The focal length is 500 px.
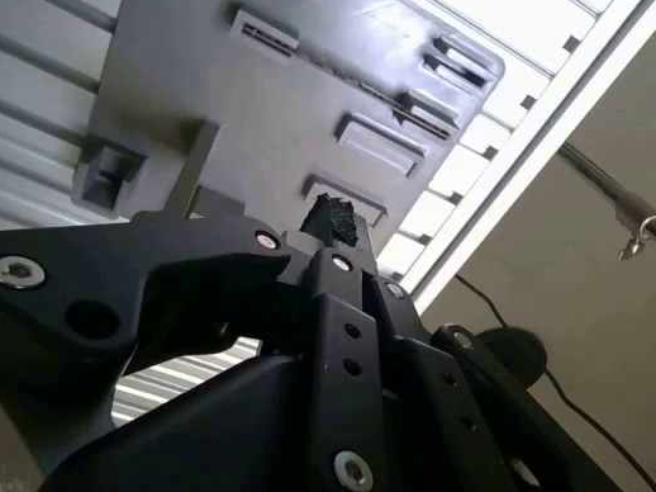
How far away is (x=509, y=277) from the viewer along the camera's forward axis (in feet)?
4.703

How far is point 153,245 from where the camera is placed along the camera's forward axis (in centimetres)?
8.9

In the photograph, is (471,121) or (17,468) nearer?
(17,468)

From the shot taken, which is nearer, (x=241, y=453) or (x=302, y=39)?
(x=241, y=453)

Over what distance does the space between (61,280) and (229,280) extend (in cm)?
3.5

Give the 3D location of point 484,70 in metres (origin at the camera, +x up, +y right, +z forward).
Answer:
(0.104, 0.093, 0.299)

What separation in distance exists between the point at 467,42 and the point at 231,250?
0.820ft

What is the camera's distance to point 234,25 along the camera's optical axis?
26.3 centimetres

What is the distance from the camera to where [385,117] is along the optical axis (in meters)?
0.318

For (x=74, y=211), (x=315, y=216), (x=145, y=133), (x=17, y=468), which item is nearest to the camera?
(x=17, y=468)

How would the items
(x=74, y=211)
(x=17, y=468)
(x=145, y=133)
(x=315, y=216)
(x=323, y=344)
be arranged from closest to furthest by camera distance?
(x=17, y=468) → (x=323, y=344) → (x=315, y=216) → (x=145, y=133) → (x=74, y=211)

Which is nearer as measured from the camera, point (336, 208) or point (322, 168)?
point (336, 208)

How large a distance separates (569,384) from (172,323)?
1.906 meters

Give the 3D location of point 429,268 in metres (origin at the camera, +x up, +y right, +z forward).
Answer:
(-0.018, 0.081, 0.401)

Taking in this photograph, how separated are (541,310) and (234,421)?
1.596 meters

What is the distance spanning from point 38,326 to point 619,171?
1.446 metres

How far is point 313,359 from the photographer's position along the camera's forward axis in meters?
0.082

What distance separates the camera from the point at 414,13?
0.939 ft

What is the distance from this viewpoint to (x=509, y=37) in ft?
0.995

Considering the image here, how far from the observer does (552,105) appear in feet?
1.081

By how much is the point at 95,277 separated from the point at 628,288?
67.07 inches

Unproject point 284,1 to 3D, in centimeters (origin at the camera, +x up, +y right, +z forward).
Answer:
(13.6, -2.4, 27.9)

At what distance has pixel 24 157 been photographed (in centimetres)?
32.7
